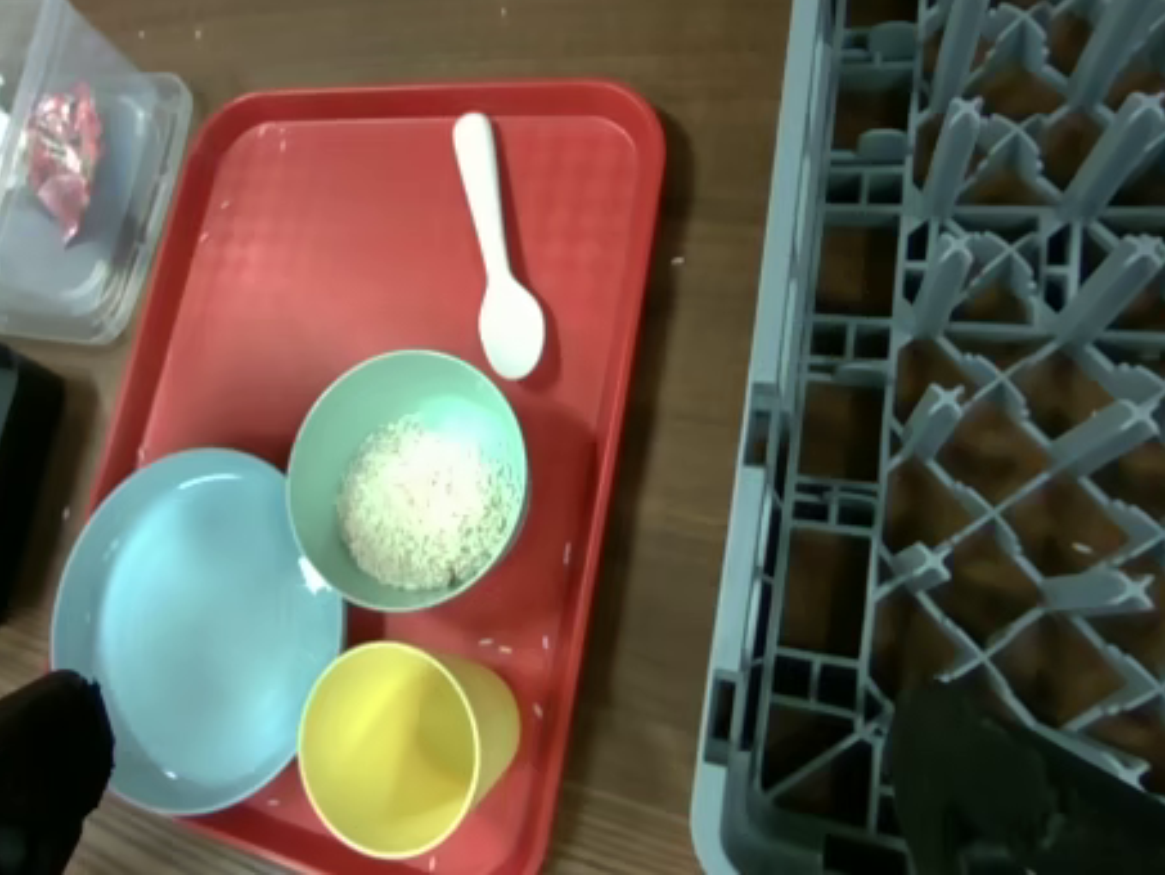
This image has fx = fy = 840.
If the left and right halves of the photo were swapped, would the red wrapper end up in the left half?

no

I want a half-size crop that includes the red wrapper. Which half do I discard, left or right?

right

